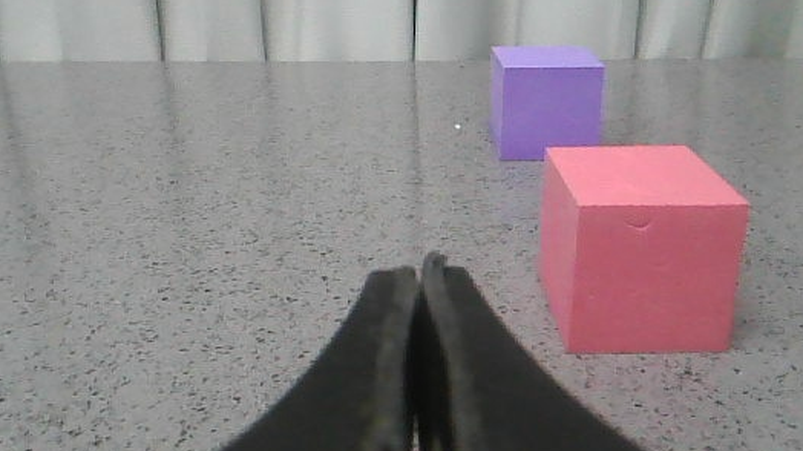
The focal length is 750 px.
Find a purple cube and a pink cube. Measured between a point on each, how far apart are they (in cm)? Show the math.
Purple cube: at (546, 89), depth ≈ 45.3 cm
Pink cube: at (641, 223), depth ≈ 26.2 cm
Difference across the image ≈ 6.0 cm
Depth difference = 45.3 - 26.2 = 19.1 cm
Total distance = √(difference across the image² + depth difference²) = √(6.0² + 19.1²) = 20.0 cm
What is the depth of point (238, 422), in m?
0.244
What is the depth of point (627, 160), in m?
0.300
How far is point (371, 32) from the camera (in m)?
0.715
